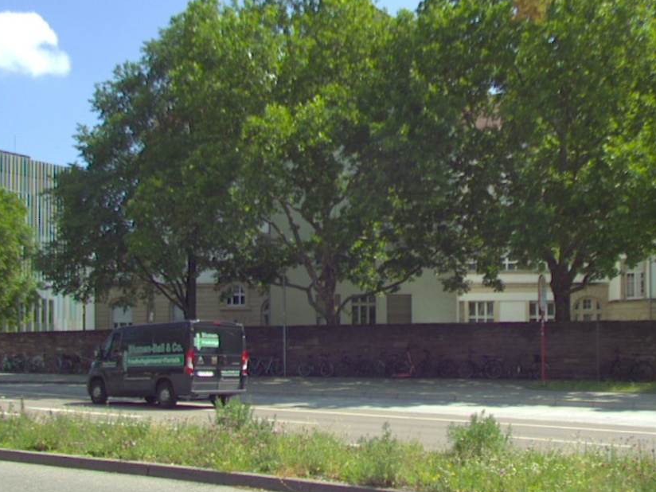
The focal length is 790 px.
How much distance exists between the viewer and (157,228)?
103 ft

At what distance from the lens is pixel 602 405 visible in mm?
19459

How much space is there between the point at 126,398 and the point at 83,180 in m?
19.0

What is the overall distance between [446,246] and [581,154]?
8689 millimetres

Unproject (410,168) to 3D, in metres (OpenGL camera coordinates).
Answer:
(2.67, 2.41, -26.17)

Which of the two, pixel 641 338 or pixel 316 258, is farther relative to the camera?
pixel 316 258

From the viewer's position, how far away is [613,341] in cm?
2964

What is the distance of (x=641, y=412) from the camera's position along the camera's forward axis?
732 inches

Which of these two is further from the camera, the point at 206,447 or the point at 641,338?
the point at 641,338

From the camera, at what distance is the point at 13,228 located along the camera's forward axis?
58.0 metres

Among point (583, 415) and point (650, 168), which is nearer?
point (583, 415)

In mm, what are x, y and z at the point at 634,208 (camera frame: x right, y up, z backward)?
(9057, 1056, -23886)

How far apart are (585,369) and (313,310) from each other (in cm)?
1820

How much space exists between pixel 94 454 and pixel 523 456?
4.67 metres

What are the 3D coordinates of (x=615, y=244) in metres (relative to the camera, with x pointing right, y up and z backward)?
(9.20, 0.02, -25.80)

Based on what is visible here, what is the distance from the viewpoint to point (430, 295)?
1748 inches

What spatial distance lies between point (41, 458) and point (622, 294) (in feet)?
177

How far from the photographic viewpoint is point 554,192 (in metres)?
26.6

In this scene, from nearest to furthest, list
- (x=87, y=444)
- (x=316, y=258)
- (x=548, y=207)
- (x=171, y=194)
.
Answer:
(x=87, y=444) < (x=548, y=207) < (x=171, y=194) < (x=316, y=258)

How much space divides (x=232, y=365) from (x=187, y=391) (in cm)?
124

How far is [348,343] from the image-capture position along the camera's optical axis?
111 ft

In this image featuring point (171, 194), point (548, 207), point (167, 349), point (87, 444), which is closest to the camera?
point (87, 444)

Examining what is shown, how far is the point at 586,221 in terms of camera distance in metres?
25.9
